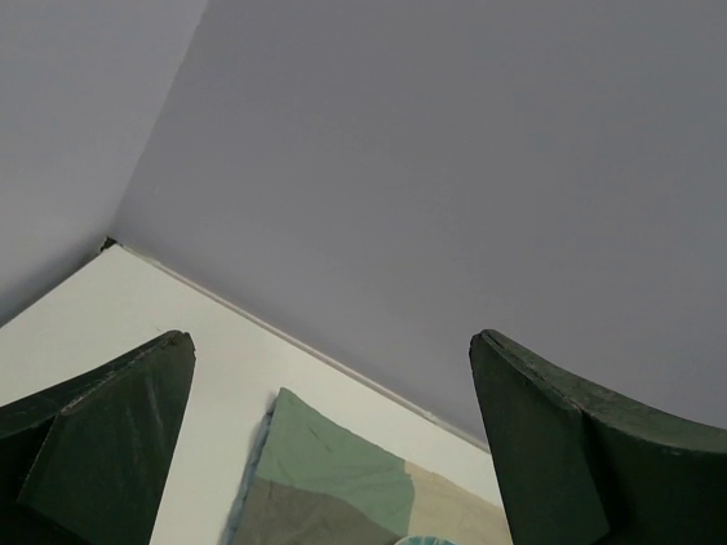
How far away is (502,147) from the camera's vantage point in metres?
0.70

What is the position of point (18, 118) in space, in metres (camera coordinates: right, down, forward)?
(-0.281, -0.126, 0.404)

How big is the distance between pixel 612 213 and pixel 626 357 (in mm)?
257

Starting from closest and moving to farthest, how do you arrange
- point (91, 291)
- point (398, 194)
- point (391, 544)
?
point (391, 544) → point (91, 291) → point (398, 194)

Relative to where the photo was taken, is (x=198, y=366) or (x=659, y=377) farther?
(x=659, y=377)

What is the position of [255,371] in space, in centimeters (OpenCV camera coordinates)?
(-15.2, 13.8, 70.0)

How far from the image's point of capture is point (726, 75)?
2.161 ft

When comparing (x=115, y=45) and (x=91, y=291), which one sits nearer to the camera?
(x=115, y=45)

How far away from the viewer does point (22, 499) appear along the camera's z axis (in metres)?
0.07

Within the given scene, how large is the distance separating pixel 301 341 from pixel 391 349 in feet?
0.50

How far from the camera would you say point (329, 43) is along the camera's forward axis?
65.8 centimetres

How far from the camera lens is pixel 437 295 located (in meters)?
0.80

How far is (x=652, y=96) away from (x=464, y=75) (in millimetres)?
249

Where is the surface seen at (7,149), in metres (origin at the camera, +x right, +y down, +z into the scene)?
(-0.296, -0.102, 0.411)

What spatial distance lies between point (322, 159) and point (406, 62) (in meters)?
0.17

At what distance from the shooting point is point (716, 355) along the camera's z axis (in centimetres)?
82.9

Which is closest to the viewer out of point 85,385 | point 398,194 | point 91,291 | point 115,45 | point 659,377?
point 85,385

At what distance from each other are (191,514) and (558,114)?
25.60 inches

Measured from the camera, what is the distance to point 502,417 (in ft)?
0.41

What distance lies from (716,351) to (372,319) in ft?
1.85

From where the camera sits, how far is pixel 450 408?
2.924 ft

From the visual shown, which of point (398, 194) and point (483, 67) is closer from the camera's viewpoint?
point (483, 67)

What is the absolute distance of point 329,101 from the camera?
68.8 centimetres
